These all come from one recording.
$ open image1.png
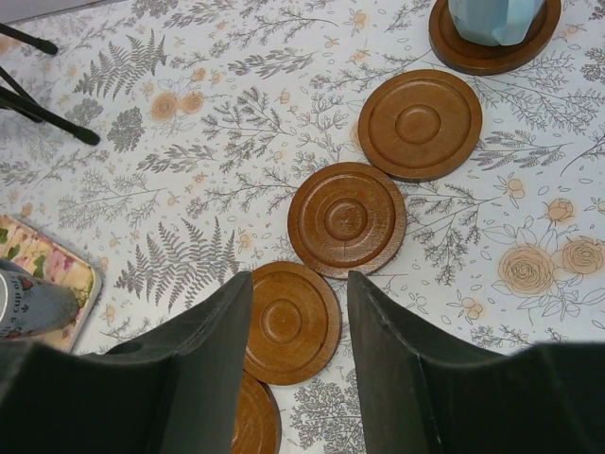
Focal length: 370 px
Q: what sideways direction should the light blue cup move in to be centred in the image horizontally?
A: Left
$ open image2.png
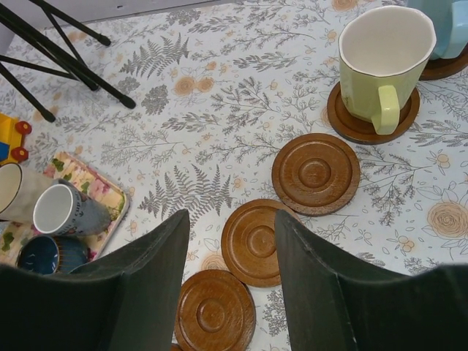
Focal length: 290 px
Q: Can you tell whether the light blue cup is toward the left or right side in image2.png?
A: Right
